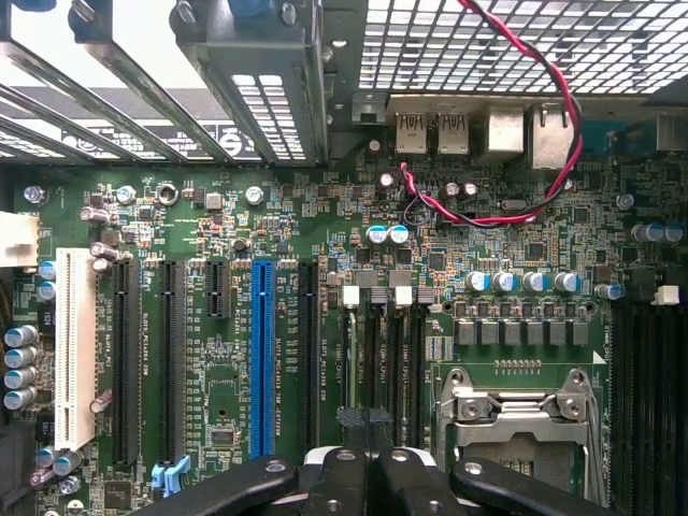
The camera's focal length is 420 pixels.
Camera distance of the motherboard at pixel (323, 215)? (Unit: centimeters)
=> Estimated at 19.5 centimeters.
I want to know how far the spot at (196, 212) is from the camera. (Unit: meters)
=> Approximately 0.195 meters.
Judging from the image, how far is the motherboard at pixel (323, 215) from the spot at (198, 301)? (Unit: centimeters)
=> 7.0 centimeters or so.
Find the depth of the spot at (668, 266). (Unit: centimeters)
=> I'd say 19.7 centimeters.
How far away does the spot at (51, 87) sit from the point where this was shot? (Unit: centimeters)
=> Depth: 11.2 centimeters.
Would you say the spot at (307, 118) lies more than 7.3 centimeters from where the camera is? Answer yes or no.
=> Yes.
